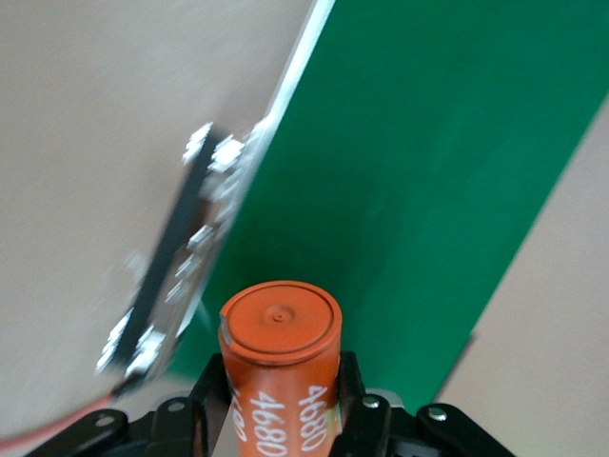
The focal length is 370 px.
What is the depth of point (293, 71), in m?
0.15
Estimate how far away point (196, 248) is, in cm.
17.6
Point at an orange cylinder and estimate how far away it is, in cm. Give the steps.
Pixel: (280, 326)
Edge pixels: (225, 368), (338, 368)
Apparent size = 338 - 225 = 113 px
Real size ~ 4.0 cm
Distance = focal length * real size / apparent size = 370 * 4.0 / 113 = 13.1 cm
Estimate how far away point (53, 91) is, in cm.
19.4
